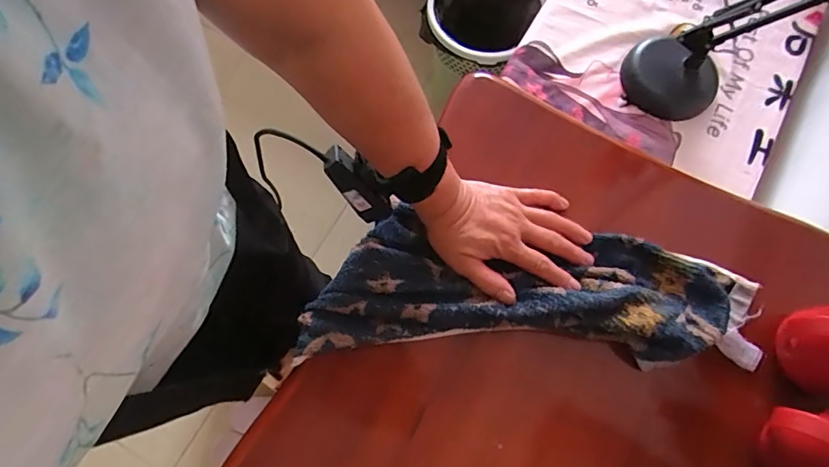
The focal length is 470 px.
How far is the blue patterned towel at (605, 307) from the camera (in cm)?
40.8
